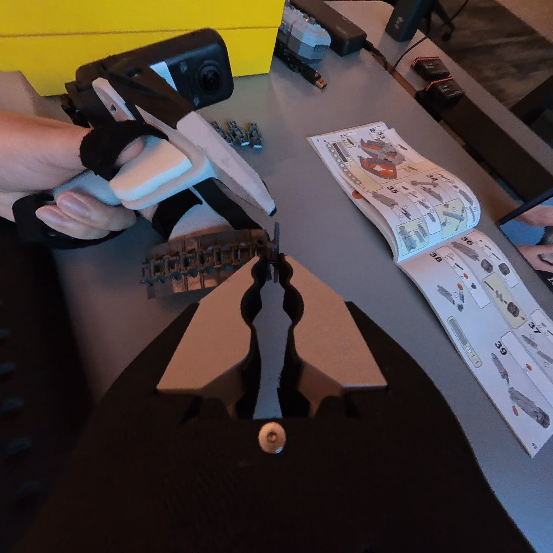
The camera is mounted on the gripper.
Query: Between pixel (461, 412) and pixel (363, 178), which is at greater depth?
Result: Pixel (363, 178).
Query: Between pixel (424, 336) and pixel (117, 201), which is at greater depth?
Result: Pixel (424, 336).
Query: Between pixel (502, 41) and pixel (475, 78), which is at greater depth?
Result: Pixel (502, 41).
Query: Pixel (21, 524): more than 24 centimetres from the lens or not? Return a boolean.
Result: False
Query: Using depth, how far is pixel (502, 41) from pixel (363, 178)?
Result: 396 centimetres.
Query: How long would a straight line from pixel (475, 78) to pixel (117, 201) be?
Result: 312 centimetres.
